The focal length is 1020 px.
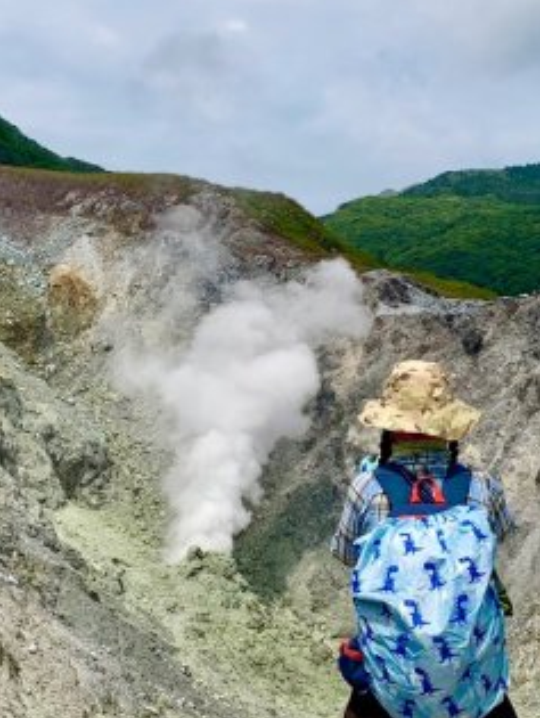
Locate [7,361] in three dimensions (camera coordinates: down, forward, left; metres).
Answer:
(0.07, 30.88, 8.02)

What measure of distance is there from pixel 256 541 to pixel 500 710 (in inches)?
877

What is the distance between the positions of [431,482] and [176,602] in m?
18.9

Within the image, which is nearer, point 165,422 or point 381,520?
point 381,520

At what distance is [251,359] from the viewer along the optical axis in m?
30.7

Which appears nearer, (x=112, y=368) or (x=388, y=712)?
(x=388, y=712)

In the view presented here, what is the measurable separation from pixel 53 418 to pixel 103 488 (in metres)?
2.48

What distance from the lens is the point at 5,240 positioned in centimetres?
3733

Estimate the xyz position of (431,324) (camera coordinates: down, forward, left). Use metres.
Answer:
(-0.93, 29.34, -4.57)

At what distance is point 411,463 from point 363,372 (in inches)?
977

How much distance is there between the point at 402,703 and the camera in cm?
434

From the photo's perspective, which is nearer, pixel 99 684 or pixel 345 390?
pixel 99 684

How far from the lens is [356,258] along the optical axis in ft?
137

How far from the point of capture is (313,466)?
28.1 meters

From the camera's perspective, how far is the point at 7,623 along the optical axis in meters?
15.1

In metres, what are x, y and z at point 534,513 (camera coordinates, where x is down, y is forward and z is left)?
(3.56, 23.35, -6.04)

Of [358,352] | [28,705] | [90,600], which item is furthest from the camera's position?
[358,352]

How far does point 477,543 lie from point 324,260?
29643 mm

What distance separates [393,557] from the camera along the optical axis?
443 cm

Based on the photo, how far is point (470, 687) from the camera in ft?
14.2

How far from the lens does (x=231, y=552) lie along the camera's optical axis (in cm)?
2558

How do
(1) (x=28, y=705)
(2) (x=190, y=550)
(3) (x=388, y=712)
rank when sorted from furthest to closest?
(2) (x=190, y=550)
(1) (x=28, y=705)
(3) (x=388, y=712)

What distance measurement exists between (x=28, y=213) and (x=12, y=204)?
1046mm
